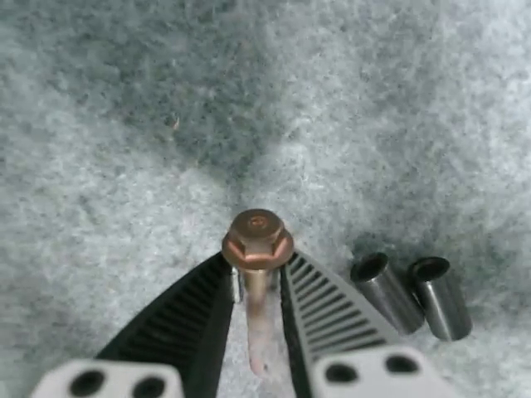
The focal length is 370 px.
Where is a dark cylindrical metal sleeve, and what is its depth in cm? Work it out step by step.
Position in the image: (373, 277)
Endpoints: (362, 259), (415, 330)
Size in the image = sqrt((415 - 362)**2 + (330 - 259)**2) = 89 px
Real size ~ 3.6 cm
Depth = focal length * real size / size in the image = 370 * 3.6 / 89 = 15.0 cm
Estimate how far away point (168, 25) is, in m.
0.135
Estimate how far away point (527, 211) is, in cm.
17.1
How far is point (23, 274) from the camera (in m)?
0.144
